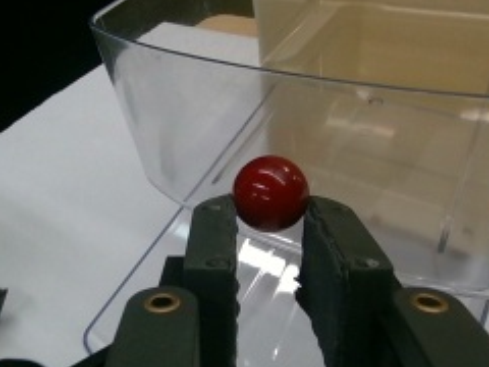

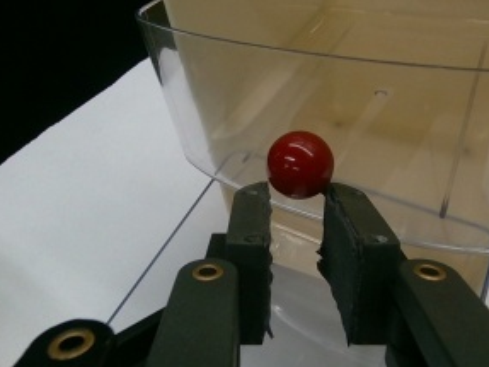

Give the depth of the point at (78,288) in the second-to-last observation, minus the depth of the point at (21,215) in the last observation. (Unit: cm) -5.2 cm
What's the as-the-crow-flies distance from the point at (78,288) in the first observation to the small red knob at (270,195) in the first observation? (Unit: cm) 18.9 cm
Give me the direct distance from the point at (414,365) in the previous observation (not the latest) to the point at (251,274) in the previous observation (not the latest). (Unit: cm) 19.2 cm
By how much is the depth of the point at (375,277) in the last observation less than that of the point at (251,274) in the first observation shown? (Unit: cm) 17.6 cm
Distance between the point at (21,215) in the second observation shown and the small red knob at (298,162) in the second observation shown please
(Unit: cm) 28.2 cm
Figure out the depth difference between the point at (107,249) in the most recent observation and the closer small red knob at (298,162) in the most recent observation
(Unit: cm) 16.3 cm
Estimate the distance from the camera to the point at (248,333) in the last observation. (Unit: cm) 7.9 cm
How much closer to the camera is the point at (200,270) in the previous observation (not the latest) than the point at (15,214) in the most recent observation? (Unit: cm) 23.4 cm
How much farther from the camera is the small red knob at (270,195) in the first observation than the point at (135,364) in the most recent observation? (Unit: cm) 4.3 cm
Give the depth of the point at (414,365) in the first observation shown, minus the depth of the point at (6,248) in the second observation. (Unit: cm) -22.3 cm
